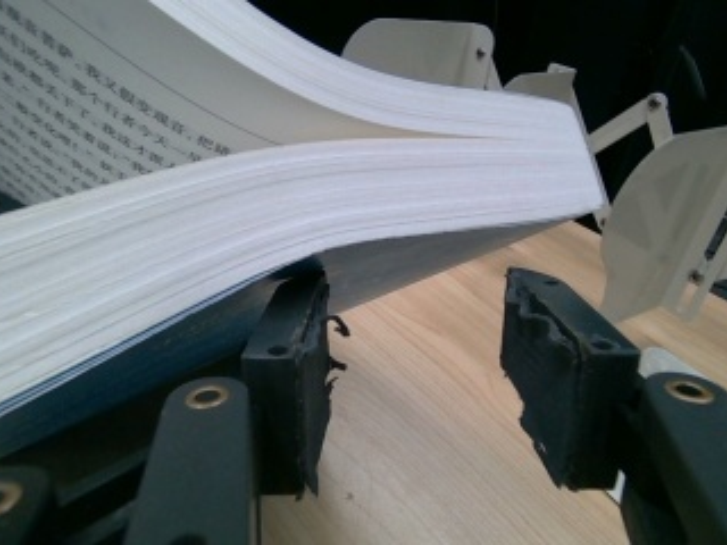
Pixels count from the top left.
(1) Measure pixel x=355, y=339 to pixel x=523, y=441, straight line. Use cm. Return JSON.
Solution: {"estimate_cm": 12.1}
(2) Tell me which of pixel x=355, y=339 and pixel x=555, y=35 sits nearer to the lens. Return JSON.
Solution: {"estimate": "pixel x=355, y=339"}
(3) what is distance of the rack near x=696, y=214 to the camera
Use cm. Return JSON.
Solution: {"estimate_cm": 29.9}
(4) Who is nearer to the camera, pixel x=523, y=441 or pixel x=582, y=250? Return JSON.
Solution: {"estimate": "pixel x=523, y=441"}
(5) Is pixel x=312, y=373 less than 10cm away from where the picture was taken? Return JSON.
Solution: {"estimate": true}
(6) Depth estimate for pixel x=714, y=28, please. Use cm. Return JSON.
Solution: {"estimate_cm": 135.5}
